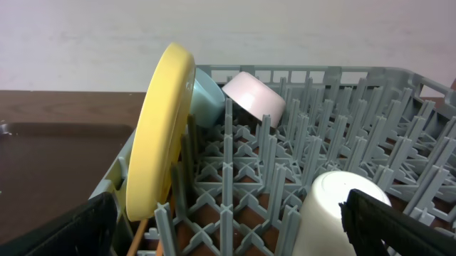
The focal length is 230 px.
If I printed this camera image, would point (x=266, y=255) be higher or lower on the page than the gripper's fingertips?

lower

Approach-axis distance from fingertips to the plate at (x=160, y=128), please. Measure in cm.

8.1

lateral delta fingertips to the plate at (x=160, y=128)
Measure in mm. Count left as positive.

48

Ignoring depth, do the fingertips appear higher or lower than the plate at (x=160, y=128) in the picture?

lower

